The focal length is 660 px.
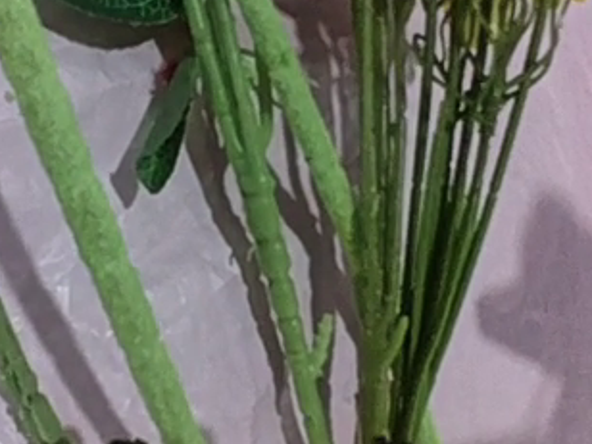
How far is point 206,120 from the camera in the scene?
0.473ft

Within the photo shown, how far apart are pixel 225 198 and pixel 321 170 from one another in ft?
0.076

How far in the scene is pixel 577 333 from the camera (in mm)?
255

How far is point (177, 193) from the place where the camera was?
13.8cm

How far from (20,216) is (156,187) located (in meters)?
0.027

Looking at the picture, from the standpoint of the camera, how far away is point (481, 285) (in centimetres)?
20.8

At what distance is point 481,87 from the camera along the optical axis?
141 mm

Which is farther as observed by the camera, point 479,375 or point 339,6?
point 479,375

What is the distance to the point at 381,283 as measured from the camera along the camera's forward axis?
5.65 inches

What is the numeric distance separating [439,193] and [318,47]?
51 mm

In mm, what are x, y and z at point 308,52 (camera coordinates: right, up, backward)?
(3, 43, -163)

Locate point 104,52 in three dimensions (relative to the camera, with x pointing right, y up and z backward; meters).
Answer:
(-0.039, 0.034, -0.127)

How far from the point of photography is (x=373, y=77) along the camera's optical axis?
0.458 ft

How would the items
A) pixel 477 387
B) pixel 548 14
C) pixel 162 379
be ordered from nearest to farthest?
1. pixel 162 379
2. pixel 548 14
3. pixel 477 387

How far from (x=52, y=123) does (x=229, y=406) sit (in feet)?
0.277

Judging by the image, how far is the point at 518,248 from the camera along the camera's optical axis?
0.738 ft

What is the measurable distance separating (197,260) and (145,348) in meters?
0.048

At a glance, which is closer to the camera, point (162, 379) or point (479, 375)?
point (162, 379)

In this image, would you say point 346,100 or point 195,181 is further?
point 346,100

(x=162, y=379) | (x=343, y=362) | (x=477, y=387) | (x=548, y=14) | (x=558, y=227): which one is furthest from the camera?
(x=558, y=227)

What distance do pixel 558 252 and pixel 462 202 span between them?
12.1 cm

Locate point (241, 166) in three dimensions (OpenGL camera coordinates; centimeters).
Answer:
(-1.1, 1.1, -13.3)

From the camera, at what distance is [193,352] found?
0.138 meters
